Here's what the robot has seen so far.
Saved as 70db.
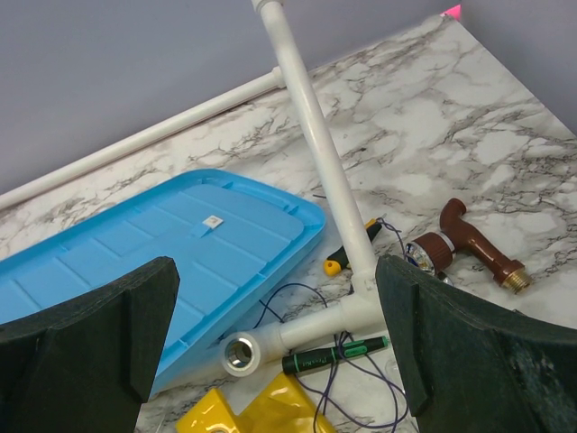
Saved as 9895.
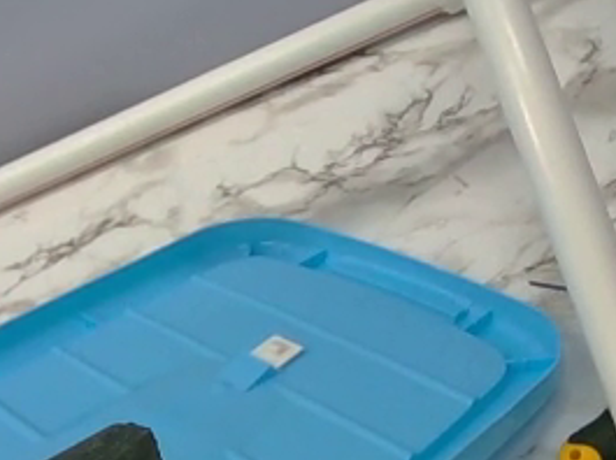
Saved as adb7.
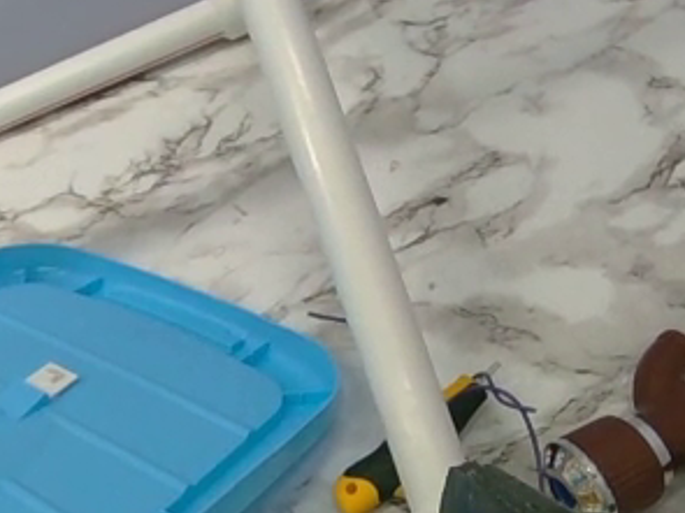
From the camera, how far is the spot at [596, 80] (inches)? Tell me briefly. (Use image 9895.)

20.1 in from the camera.

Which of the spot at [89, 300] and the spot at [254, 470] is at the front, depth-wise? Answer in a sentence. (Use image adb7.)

The spot at [254, 470] is nearer.

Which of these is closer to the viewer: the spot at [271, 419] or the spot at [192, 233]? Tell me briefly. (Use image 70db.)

the spot at [271, 419]

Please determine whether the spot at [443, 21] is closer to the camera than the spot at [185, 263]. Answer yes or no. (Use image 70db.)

no

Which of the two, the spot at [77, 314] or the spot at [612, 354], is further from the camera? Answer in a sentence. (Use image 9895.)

The spot at [77, 314] is the farther one.

